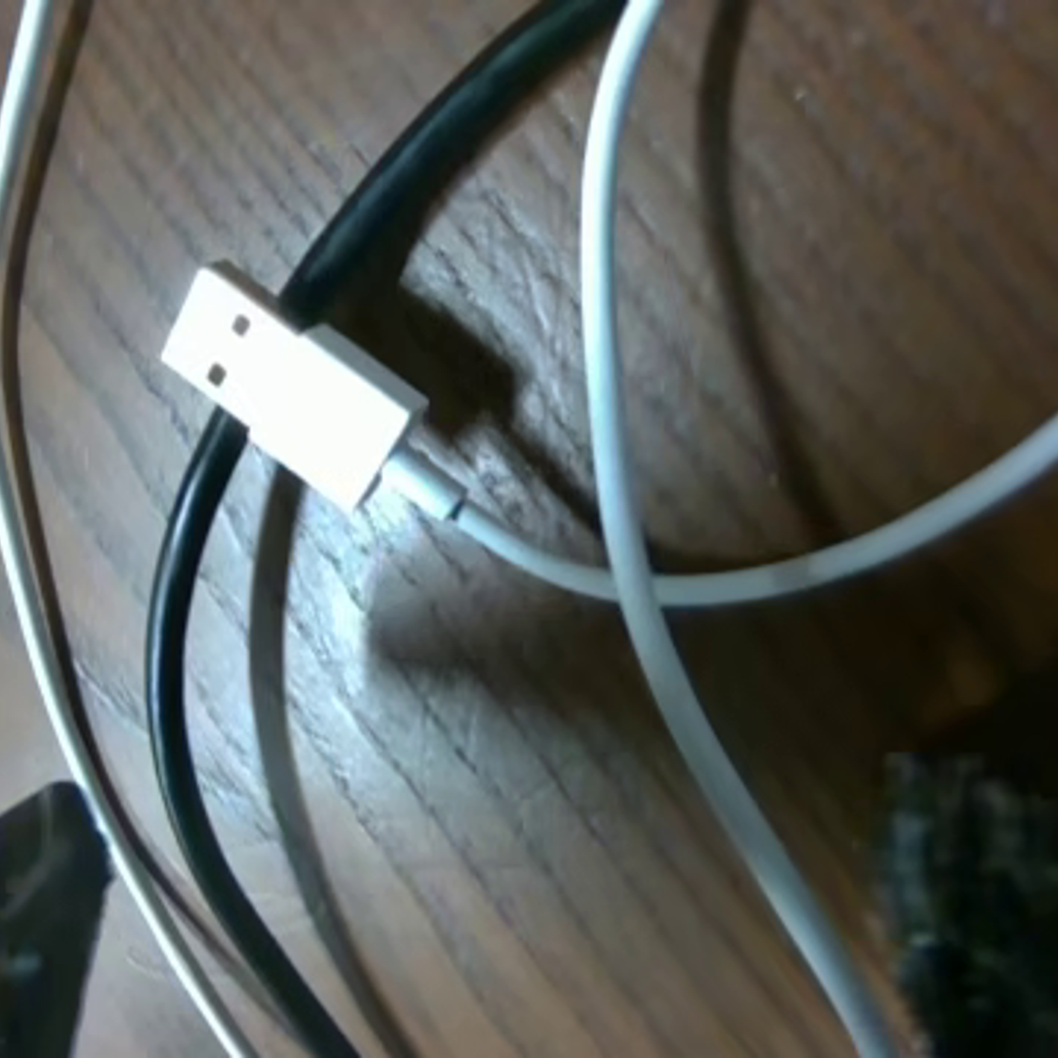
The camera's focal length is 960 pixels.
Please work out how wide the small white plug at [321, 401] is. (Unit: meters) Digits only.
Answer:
0.013
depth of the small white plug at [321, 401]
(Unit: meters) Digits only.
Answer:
0.093
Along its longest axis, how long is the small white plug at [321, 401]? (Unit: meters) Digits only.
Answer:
0.027
